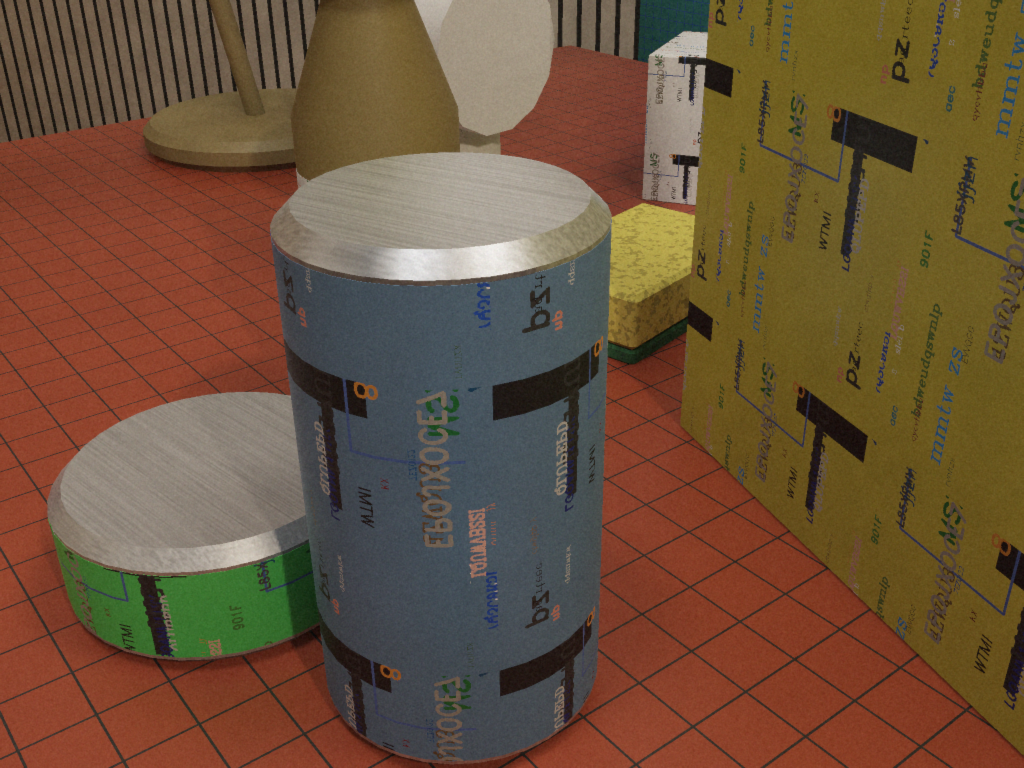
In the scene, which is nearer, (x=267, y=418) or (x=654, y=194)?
(x=267, y=418)

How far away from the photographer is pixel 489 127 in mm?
409

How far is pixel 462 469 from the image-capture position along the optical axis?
20.0 cm

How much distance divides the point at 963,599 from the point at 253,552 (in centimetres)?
16.6

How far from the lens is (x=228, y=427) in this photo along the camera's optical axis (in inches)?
11.95

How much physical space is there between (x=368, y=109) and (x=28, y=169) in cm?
43.3

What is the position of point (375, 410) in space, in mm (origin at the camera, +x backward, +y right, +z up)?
(-196, -25, -5)

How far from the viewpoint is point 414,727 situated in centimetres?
23.2

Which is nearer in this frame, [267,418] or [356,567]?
[356,567]

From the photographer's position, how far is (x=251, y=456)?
290 mm

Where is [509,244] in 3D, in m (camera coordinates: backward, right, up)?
(-0.186, 0.000, 0.024)

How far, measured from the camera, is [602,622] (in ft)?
0.924

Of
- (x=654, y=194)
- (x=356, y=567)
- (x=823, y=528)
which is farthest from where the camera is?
(x=654, y=194)

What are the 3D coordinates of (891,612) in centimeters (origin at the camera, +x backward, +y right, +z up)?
(-27.6, 9.7, -5.8)

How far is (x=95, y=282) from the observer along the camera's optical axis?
1.604ft

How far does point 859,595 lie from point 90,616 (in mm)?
199

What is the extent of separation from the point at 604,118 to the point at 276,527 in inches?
20.86

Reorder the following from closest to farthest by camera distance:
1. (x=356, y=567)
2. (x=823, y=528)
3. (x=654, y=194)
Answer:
(x=356, y=567) → (x=823, y=528) → (x=654, y=194)

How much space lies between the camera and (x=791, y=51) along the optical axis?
0.272 m

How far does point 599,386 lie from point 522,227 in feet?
0.129

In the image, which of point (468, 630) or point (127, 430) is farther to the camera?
point (127, 430)

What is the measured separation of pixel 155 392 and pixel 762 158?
0.764 feet

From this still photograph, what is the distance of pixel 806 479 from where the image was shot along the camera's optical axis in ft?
0.989
